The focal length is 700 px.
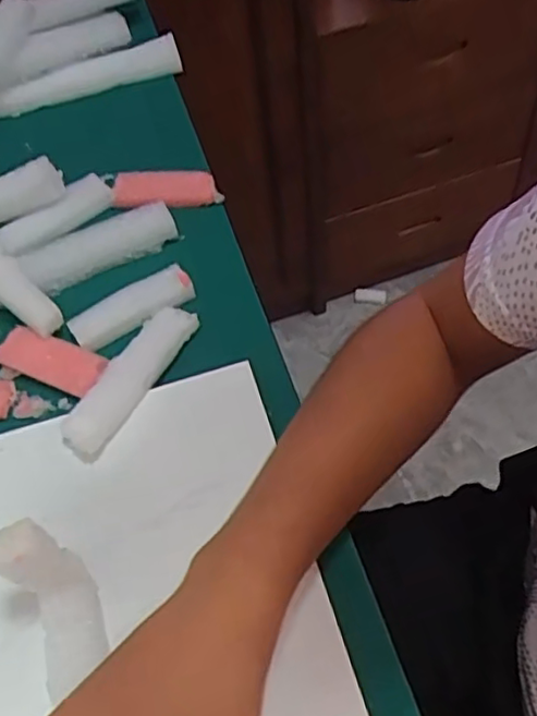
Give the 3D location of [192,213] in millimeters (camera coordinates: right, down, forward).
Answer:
(-59, -112, 542)

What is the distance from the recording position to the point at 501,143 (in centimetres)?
118.2

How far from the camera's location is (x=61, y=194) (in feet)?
1.73

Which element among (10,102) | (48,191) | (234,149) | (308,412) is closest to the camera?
(308,412)

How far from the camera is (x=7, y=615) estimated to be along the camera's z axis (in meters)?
0.37

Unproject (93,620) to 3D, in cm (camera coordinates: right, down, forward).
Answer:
(-9.0, 13.4, 35.8)

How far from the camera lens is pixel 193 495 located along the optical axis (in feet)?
1.32

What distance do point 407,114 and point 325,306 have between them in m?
0.42

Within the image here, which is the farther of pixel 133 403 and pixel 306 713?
pixel 133 403

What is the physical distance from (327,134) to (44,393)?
0.70 meters

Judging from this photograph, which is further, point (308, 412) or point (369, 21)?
point (369, 21)

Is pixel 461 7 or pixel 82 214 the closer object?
pixel 82 214

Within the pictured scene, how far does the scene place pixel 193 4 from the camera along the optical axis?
71.6 centimetres

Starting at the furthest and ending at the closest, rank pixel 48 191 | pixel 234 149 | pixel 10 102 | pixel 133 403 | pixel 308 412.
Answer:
pixel 234 149
pixel 10 102
pixel 48 191
pixel 133 403
pixel 308 412

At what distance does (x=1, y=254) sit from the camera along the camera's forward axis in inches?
19.45

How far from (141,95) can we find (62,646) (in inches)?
19.40

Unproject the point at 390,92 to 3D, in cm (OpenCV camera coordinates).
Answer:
(17.7, -38.6, 101.7)

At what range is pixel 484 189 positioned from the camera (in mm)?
1242

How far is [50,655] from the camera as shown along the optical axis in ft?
1.15

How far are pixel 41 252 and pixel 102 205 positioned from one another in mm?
68

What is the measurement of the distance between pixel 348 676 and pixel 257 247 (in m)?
0.82

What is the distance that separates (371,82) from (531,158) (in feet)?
1.26

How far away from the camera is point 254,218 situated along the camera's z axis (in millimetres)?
1047
